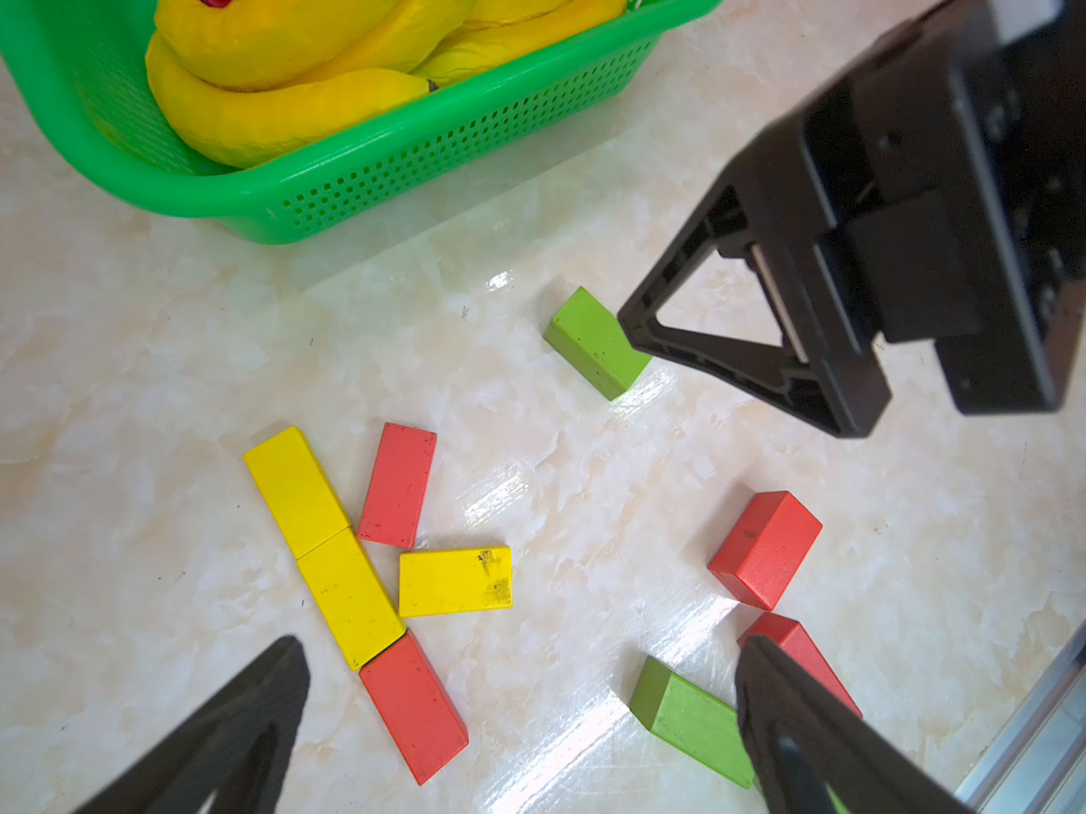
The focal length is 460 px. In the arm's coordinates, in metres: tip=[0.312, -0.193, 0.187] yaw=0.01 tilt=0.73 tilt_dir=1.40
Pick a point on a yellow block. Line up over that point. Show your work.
Yellow block: pixel (446, 580)
Going straight down, the gripper lands at: (480, 574)
Gap right in the picture ≈ -0.018 m
Gap up in the picture ≈ -0.003 m
Picture right, in the arm's axes = (cos(yaw), sin(yaw)) = (cos(0.01), sin(0.01)) = (1.000, 0.010)
Picture up, in the arm's axes = (-sin(yaw), cos(yaw)) = (-0.010, 1.000)
Move = gap right × picture right + gap up × picture up = -0.018 × (1.000, 0.010) + (-0.003) × (-0.010, 1.000) = (-0.018, -0.003) m
New position = tip + move = (0.312, -0.193) + (-0.018, -0.003) = (0.294, -0.196) m
Length of the move = √((-0.018)² + (-0.003)²) = 0.018 m
Already lined up (within 0.02 m)? 0.018 < 0.02, so yes
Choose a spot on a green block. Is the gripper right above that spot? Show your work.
Green block: pixel (586, 334)
Going straight down, the gripper lands at: (480, 574)
Gap right in the picture ≈ 0.059 m
Gap up in the picture ≈ 0.127 m
Picture right, in the arm's axes = (cos(yaw), sin(yaw)) = (cos(0.01), sin(0.01)) = (1.000, 0.010)
Picture up, in the arm's axes = (-sin(yaw), cos(yaw)) = (-0.010, 1.000)
Move = gap right × picture right + gap up × picture up = 0.059 × (1.000, 0.010) + 0.127 × (-0.010, 1.000) = (0.058, 0.128) m
New position = tip + move = (0.312, -0.193) + (0.058, 0.128) = (0.370, -0.065) m
Length of the move = √(0.058² + 0.128²) = 0.141 m
Lined up (within 0.02 m)? 0.141 ≥ 0.02, so no
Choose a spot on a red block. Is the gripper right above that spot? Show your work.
Red block: pixel (423, 722)
Going straight down, the gripper lands at: (480, 574)
Gap right in the picture ≈ -0.027 m
Gap up in the picture ≈ -0.066 m
Picture right, in the arm's axes = (cos(yaw), sin(yaw)) = (cos(0.01), sin(0.01)) = (1.000, 0.010)
Picture up, in the arm's axes = (-sin(yaw), cos(yaw)) = (-0.010, 1.000)
Move = gap right × picture right + gap up × picture up = -0.027 × (1.000, 0.010) + (-0.066) × (-0.010, 1.000) = (-0.026, -0.066) m
New position = tip + move = (0.312, -0.193) + (-0.026, -0.066) = (0.286, -0.259) m
Length of the move = √((-0.026)² + (-0.066)²) = 0.071 m
Lined up (within 0.02 m)? 0.071 ≥ 0.02, so no
